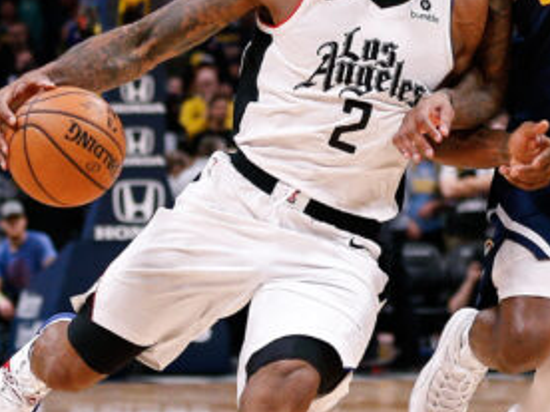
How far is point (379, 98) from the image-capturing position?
5.63m

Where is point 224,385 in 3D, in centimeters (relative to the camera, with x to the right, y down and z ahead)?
(-33, 117, 1346)

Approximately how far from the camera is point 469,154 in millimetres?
5646

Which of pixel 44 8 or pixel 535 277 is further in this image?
pixel 44 8

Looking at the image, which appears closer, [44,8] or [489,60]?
[489,60]

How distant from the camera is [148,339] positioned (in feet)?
18.8

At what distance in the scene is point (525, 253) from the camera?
5.72 metres

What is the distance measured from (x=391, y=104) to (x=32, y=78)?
3.18 ft

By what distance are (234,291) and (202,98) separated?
10897 mm

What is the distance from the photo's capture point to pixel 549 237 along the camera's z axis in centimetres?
573

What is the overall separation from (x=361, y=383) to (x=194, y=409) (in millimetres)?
2239

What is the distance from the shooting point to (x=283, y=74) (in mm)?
5672

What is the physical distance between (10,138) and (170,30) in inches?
20.3

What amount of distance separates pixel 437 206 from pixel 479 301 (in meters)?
9.59

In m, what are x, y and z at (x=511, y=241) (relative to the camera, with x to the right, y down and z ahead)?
(0.67, 0.10, 5.78)

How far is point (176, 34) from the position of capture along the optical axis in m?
5.61

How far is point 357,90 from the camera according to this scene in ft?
18.4

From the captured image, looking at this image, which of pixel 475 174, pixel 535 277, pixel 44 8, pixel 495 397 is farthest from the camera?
pixel 44 8

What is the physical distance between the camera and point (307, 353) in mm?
5294

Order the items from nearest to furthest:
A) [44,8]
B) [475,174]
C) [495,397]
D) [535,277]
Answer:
[535,277] < [495,397] < [475,174] < [44,8]

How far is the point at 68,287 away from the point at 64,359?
800cm

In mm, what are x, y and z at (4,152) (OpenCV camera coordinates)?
(-724, -145, 5602)
